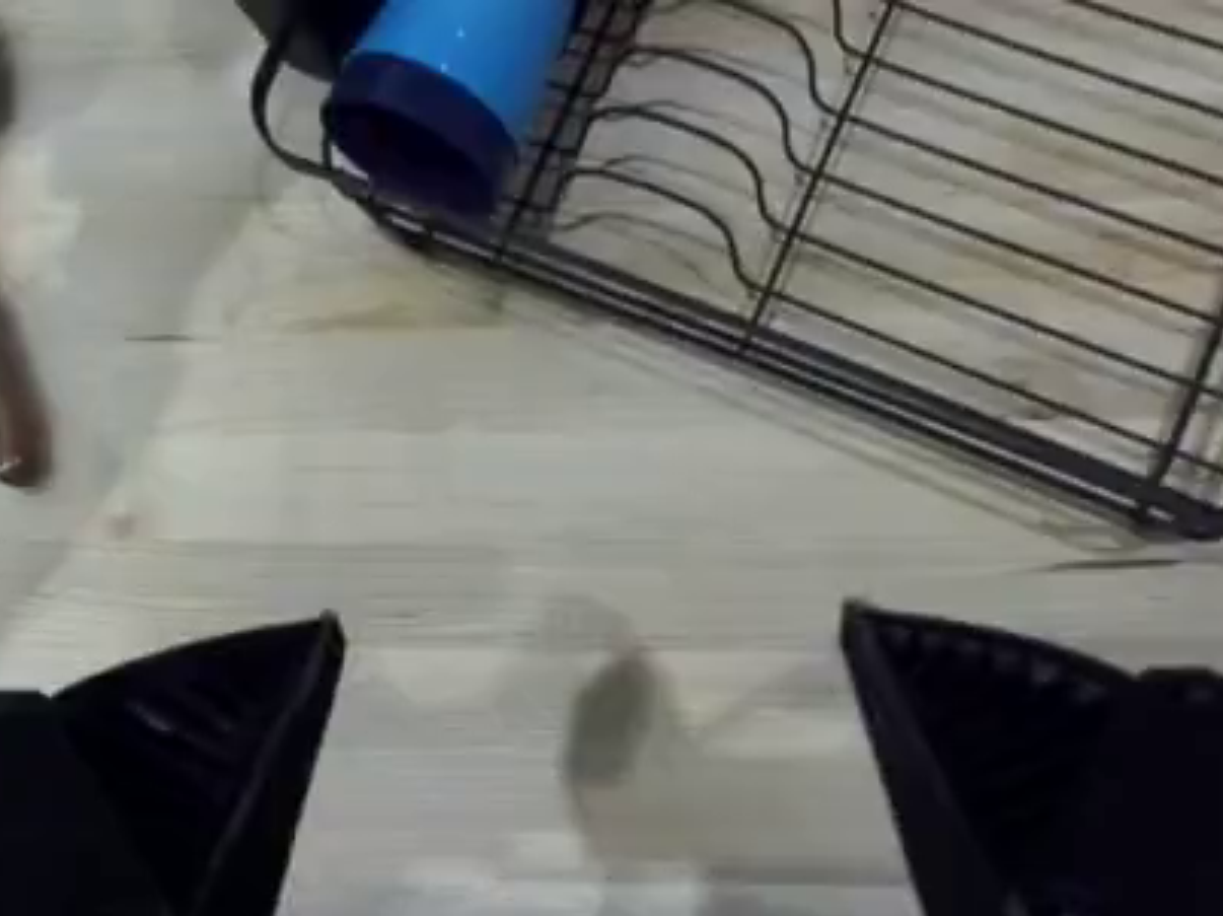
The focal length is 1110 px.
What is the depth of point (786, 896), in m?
0.425
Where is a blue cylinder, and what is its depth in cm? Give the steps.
Pixel: (442, 89)
Edges: (348, 50), (534, 118)
Size in the image = sqrt((534 - 348)^2 + (118 - 50)^2) = 198 px
Actual size ≈ 7.2 cm
Distance from the camera = focal length * actual size / size in the image = 1110 * 7.2 / 198 = 40.4 cm
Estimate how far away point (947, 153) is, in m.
0.465
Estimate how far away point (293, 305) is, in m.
0.490
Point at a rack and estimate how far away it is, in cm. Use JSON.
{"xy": [1020, 248], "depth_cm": 45.5}
